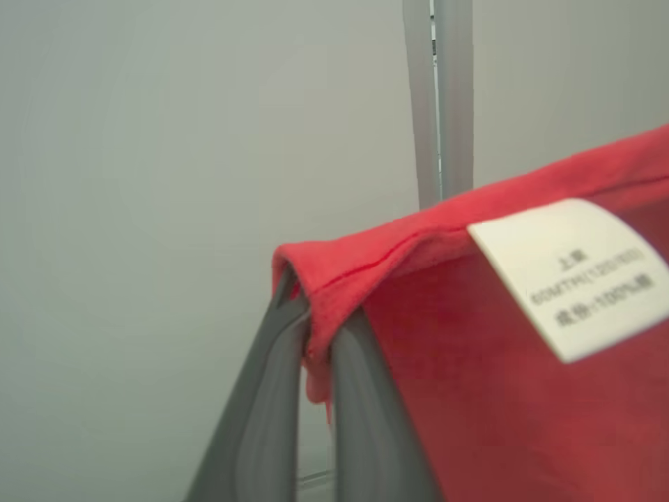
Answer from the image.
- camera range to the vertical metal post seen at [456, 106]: 385 millimetres
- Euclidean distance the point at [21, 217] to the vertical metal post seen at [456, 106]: 491 millimetres
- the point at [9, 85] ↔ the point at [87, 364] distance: 349 millimetres
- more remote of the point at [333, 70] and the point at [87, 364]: The point at [87, 364]
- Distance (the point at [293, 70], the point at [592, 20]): 337 millimetres
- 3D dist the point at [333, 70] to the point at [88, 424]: 584 millimetres
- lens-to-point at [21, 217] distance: 324 millimetres
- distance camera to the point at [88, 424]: 465 millimetres
